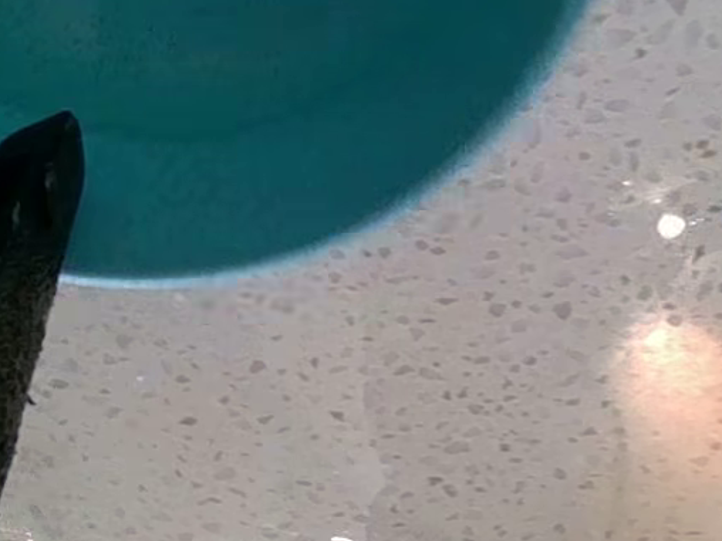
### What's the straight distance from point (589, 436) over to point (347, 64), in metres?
0.131

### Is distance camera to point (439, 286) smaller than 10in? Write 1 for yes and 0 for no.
1

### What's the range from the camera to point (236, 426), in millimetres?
236

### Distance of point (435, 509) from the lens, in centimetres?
25.7

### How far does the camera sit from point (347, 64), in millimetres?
153

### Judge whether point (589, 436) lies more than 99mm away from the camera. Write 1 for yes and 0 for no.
1

